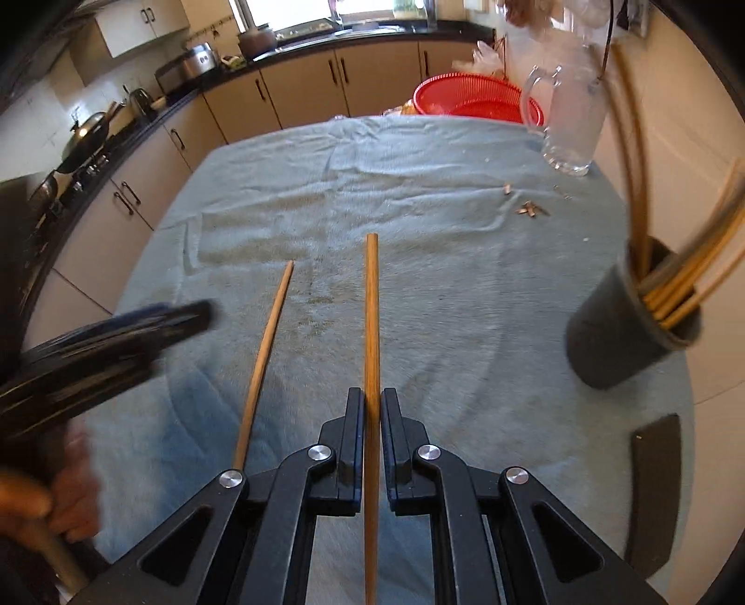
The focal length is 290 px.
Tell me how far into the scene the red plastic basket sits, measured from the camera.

Close to 60.2 centimeters.

